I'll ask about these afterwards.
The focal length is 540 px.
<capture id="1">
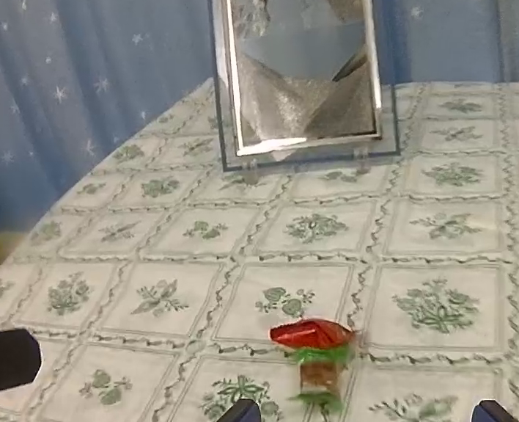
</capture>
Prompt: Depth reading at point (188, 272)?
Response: 42.2 cm

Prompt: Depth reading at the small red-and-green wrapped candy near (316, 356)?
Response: 29.8 cm

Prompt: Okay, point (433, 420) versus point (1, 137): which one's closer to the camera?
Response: point (433, 420)

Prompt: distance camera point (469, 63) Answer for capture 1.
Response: 66.2 cm

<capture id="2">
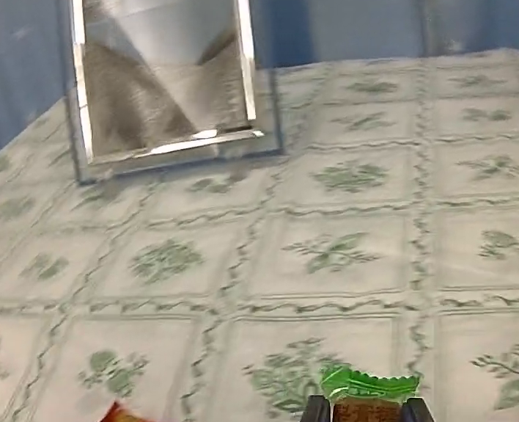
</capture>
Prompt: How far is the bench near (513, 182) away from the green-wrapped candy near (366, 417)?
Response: 24.0 cm

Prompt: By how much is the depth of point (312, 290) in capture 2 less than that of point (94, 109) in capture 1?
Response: 68.0 cm

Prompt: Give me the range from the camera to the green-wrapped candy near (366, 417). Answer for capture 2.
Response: 12.4 cm

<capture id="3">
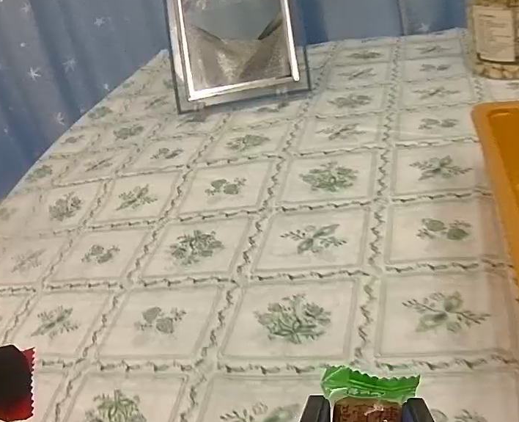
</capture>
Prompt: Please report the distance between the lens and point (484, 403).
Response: 25.7 cm

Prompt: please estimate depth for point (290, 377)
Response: 31.4 cm

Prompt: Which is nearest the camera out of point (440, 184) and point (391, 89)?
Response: point (440, 184)

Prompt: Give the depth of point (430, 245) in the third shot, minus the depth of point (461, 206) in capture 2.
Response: 7.3 cm

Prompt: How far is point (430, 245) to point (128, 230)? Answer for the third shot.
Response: 28.1 cm

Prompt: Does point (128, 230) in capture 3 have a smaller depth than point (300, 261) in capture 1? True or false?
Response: false

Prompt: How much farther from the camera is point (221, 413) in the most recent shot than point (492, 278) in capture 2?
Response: 5.7 cm

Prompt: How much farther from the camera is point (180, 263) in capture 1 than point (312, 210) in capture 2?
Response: 9.8 cm

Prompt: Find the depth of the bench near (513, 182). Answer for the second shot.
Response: 31.3 cm

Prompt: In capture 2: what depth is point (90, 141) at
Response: 42.7 cm

